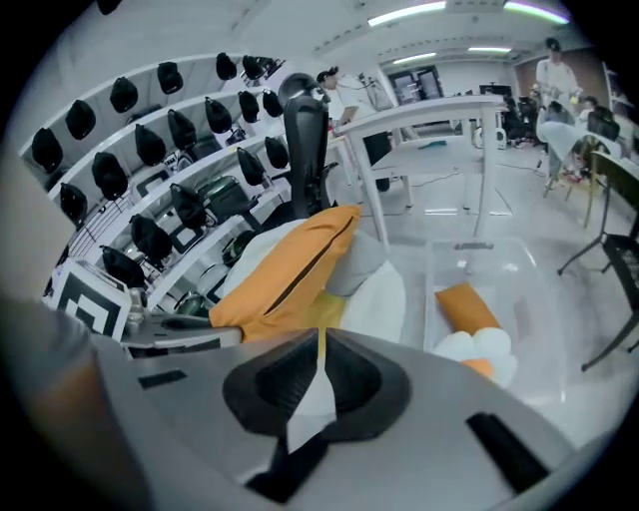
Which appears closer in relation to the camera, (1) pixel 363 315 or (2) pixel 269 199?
(1) pixel 363 315

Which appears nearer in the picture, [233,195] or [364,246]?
[364,246]

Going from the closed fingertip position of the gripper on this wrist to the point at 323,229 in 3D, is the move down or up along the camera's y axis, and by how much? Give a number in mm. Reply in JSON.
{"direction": "up", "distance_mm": 120}

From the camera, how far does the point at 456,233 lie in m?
0.857

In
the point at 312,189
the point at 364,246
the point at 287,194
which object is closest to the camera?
the point at 364,246

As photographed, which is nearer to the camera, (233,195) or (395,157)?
(395,157)

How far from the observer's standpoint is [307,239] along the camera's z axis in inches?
12.89

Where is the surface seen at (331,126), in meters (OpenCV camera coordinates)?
(0.105, -1.626, 1.540)

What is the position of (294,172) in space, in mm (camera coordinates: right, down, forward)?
(-123, -353, 578)

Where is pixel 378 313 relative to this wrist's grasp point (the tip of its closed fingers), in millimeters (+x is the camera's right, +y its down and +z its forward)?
(200, 149, 385)

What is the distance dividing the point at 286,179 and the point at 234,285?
0.901 m

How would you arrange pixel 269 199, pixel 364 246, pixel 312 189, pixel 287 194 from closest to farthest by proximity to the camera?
1. pixel 364 246
2. pixel 312 189
3. pixel 269 199
4. pixel 287 194

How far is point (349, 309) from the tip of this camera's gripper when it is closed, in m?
0.479

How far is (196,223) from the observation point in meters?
0.655

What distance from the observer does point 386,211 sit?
4.571 feet

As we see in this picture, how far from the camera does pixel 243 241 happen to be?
3.896ft

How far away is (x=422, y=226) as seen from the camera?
1.050 meters

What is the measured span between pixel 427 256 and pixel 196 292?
55.96 inches

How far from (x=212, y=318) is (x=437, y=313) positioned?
32.48 inches

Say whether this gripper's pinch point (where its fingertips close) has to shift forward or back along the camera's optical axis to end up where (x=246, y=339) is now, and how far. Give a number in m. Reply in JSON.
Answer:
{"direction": "forward", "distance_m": 0.053}

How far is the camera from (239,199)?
3.085ft

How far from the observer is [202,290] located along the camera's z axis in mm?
909

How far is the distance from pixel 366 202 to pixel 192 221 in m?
1.683

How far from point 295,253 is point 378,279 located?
0.405m

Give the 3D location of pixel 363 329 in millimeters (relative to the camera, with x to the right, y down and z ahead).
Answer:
(140, 255, 483)

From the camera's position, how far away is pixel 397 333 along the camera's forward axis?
0.443m

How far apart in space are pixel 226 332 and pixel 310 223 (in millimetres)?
304
